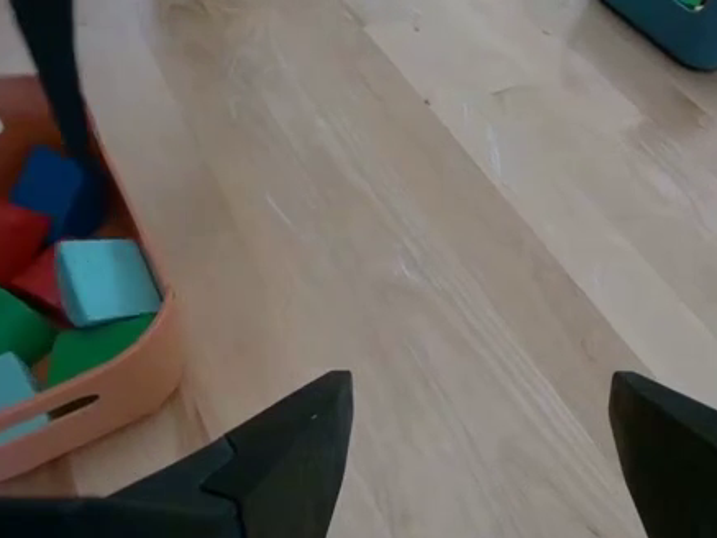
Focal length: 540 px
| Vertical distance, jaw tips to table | 4.5 inches. |
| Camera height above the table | 8.4 inches. |
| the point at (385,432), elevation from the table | 0.0 inches. |
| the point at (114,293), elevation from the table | 1.1 inches. |
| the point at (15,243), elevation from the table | 1.0 inches. |
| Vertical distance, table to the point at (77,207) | 0.8 inches. |
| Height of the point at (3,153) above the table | 1.2 inches. |
